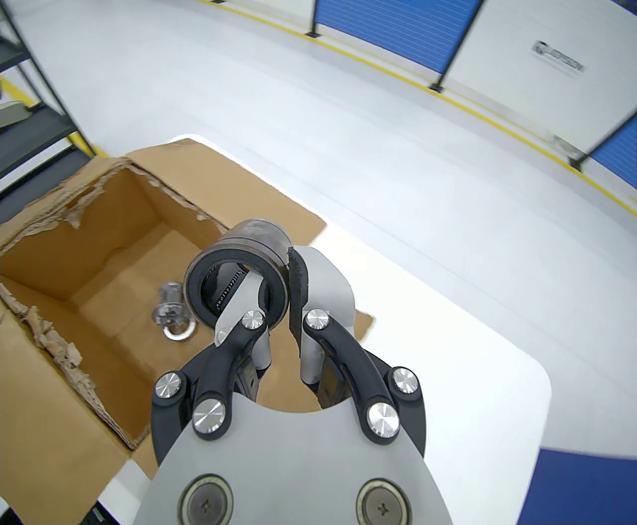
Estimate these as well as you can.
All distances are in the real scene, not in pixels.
The distance of point 444,171 from point 464,16 is about 1.40m.
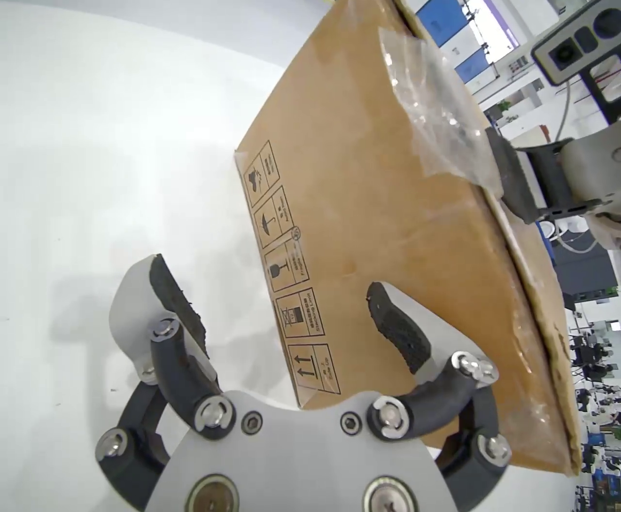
The distance of point 104,93 from point 213,207 is about 0.11m.
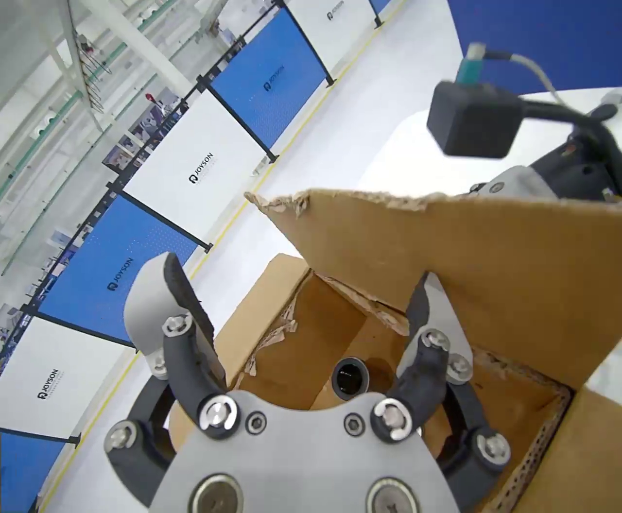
The distance of point 338,18 from point 231,381 is about 4.69m.
